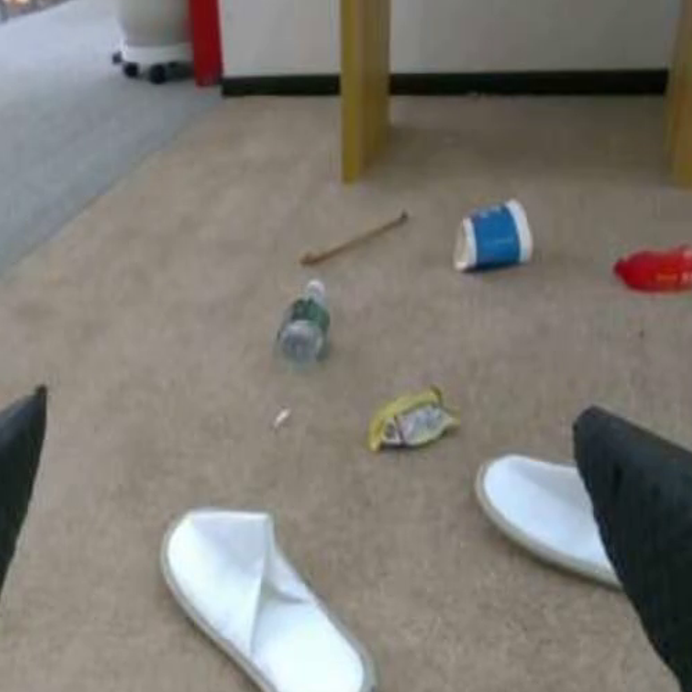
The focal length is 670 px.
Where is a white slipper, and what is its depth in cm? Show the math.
Location: (230, 576)
Edge pixels: (222, 650), (308, 589)
Span in the image = √((308 − 222)² + (650 − 589)²) = 105 px
True span ≈ 9.0 cm
Depth = focal length × true span ÷ span in the image = 670 × 9.0 ÷ 105 = 57.4 cm
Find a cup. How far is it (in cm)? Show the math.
Location: (494, 239)
Edge pixels: (456, 243), (529, 228)
Span in the image = √((529 − 456)² + (243 − 228)²) = 75 px
True span ≈ 12.2 cm
Depth = focal length × true span ÷ span in the image = 670 × 12.2 ÷ 75 = 109.0 cm
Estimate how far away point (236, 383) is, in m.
0.930
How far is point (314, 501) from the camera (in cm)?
74.3
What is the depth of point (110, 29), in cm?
338.1
